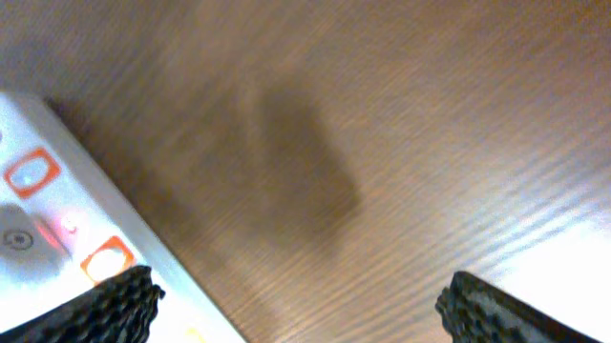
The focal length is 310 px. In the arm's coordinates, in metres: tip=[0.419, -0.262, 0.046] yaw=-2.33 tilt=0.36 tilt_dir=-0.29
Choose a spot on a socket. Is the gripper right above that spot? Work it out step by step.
Socket: at (57, 229)
Where the gripper would land: (322, 232)
Error right in the picture ≈ -0.120 m
Error up in the picture ≈ 0.003 m
Picture right, in the arm's axes = (cos(yaw), sin(yaw)) = (cos(-2.33), sin(-2.33)) = (-0.688, -0.725)
Picture up, in the arm's axes = (-sin(yaw), cos(yaw)) = (0.725, -0.688)
Move = error right · picture right + error up · picture up = -0.120 · (-0.688, -0.725) + 0.003 · (0.725, -0.688) = (0.085, 0.085) m
Target = tip + move = (0.419, -0.262) + (0.085, 0.085) = (0.504, -0.177) m
Distance to move = √(0.085² + 0.085²) = 0.120 m
Lined up (within 0.02 m)? 0.120 ≥ 0.02, so no
